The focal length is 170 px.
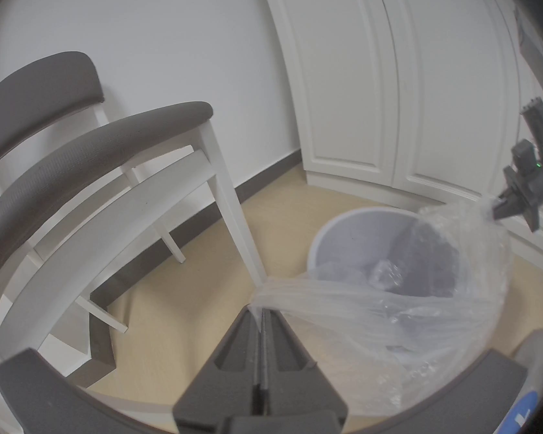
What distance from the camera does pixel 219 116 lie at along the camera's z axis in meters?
0.617

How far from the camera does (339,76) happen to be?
0.441 metres

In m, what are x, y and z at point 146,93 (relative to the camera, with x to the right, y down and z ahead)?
(-0.401, -0.413, 0.388)

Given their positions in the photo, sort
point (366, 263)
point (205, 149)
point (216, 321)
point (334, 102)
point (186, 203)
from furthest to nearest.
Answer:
point (186, 203) > point (334, 102) > point (216, 321) > point (366, 263) > point (205, 149)

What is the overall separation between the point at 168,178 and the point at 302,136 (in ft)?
2.199

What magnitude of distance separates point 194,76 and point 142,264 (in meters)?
0.753

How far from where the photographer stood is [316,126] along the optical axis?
62.3 centimetres

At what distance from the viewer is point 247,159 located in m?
0.788

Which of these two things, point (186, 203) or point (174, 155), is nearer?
point (174, 155)

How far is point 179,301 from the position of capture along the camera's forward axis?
1.458ft

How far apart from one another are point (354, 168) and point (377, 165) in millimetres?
90

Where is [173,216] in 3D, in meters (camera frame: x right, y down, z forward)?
(-0.383, -0.004, 0.593)

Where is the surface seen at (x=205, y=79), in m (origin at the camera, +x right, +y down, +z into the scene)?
(-0.247, -0.543, 0.513)

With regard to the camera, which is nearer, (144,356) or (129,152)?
(129,152)

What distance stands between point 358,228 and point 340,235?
0.040 metres

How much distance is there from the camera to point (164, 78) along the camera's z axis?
0.409 m

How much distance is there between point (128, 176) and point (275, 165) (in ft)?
2.434

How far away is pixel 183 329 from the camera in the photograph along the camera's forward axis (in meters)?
0.368

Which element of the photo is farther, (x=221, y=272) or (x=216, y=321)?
(x=221, y=272)

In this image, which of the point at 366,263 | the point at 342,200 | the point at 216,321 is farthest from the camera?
the point at 342,200

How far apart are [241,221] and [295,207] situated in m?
0.479

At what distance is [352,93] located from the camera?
455 millimetres

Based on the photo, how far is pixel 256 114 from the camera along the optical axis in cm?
74.5
